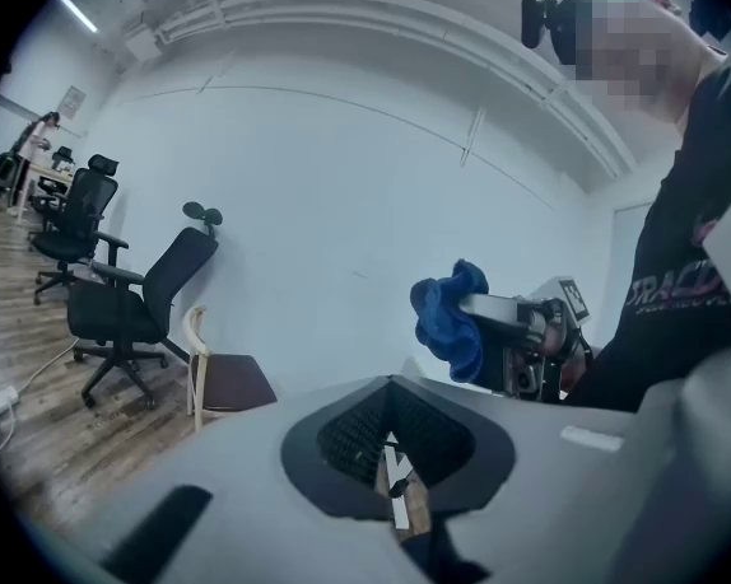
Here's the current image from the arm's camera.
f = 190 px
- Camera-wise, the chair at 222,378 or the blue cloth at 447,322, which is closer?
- The blue cloth.
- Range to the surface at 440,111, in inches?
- 45 inches.
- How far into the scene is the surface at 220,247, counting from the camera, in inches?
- 45 inches.
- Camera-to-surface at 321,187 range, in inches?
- 45 inches.
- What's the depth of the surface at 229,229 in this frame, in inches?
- 45 inches.
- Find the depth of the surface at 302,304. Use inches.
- 46 inches.
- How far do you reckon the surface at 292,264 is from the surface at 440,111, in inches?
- 66 inches.
